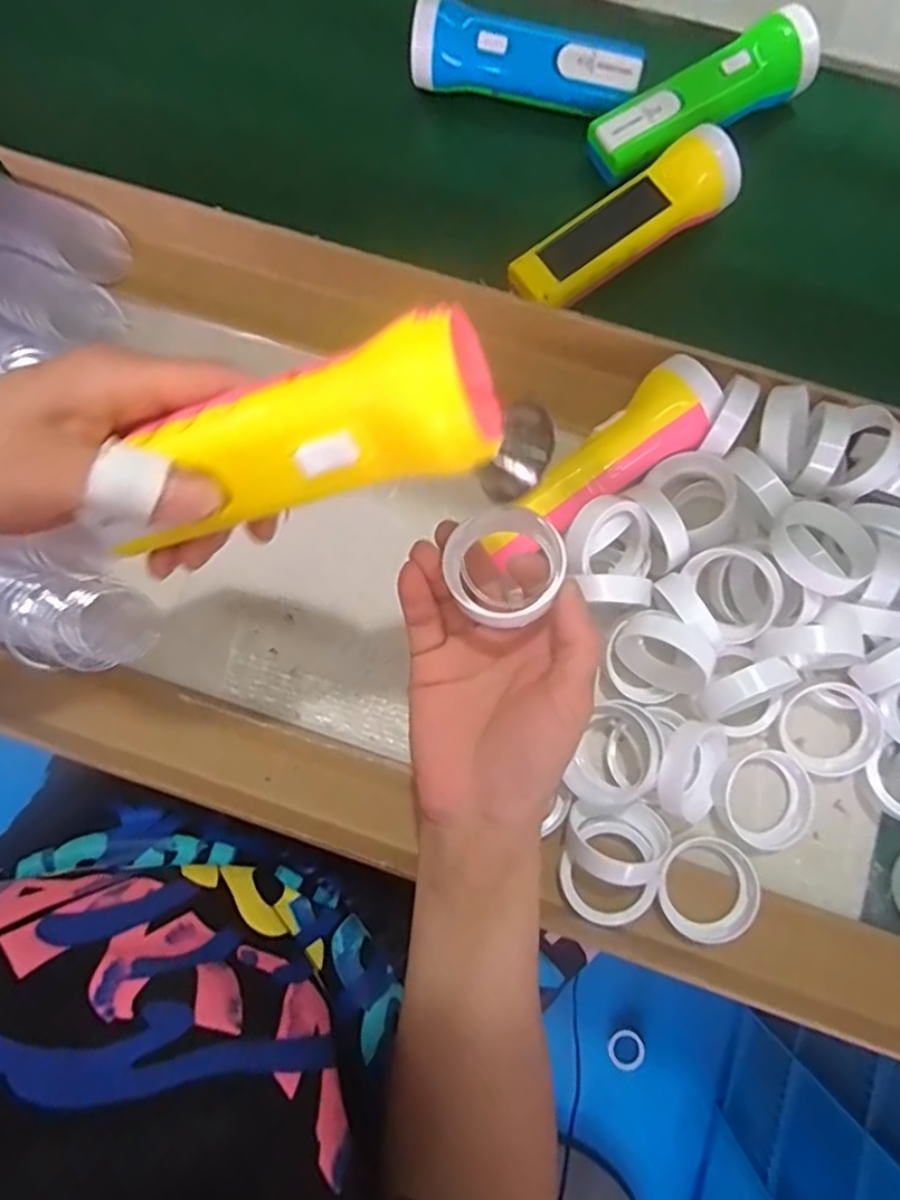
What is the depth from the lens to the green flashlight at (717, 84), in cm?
46.2
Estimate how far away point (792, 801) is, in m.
0.366
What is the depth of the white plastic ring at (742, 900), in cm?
35.9
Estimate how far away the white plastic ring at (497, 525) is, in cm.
29.2
